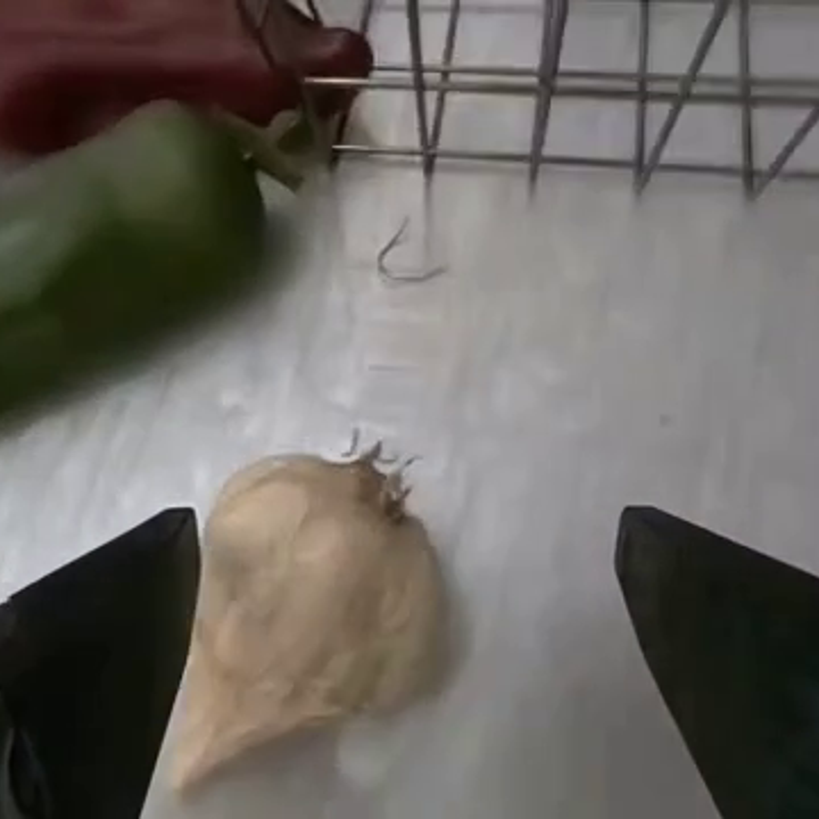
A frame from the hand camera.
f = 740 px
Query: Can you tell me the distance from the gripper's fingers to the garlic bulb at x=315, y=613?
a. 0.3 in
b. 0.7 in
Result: b
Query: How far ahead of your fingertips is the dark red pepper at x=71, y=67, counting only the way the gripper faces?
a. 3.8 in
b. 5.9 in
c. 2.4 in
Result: a
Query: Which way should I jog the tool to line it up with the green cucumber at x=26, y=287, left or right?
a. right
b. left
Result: b
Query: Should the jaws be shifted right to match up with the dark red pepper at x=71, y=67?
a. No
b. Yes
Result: a
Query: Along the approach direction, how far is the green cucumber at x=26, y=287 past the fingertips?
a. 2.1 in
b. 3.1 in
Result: a
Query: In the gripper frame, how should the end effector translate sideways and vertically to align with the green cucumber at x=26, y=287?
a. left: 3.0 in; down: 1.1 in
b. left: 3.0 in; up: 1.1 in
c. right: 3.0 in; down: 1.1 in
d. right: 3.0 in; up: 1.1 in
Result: b
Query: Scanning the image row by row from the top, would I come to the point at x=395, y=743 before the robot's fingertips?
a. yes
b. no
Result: b
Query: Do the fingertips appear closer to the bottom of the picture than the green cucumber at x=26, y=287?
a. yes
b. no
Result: a
